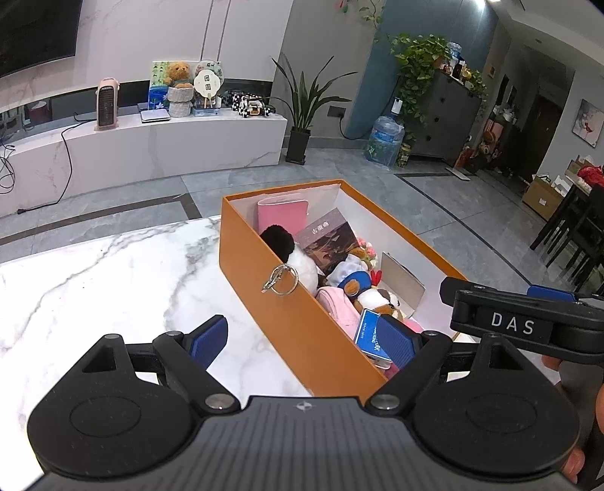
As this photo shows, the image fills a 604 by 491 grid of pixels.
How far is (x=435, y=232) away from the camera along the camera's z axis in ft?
5.032

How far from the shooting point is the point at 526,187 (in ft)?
12.824

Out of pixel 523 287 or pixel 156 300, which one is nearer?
pixel 156 300

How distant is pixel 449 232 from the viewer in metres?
1.597

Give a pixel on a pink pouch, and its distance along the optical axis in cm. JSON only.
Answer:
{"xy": [283, 213], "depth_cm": 37.8}

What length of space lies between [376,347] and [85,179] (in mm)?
1447

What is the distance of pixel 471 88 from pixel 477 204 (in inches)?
52.11

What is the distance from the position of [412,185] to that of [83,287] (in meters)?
2.180

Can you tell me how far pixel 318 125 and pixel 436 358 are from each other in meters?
2.192

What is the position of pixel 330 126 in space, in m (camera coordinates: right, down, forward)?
(0.213, -1.005, 2.087)

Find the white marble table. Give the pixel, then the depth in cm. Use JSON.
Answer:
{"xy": [113, 280], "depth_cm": 33.1}

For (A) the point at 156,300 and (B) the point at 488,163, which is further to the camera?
(B) the point at 488,163

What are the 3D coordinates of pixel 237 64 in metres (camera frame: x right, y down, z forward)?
(-0.389, -1.097, 1.352)

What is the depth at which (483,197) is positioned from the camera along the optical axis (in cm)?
248.5

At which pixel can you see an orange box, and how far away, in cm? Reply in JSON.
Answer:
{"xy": [302, 321], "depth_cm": 25.5}

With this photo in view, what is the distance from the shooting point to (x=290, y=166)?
5.693 ft

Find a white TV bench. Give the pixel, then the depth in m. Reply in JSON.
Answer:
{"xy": [151, 151], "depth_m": 1.183}

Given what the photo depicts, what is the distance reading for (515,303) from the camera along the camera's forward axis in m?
0.099

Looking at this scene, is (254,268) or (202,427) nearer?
(202,427)

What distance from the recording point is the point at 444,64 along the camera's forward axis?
192.0cm

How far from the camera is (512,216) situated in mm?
2358
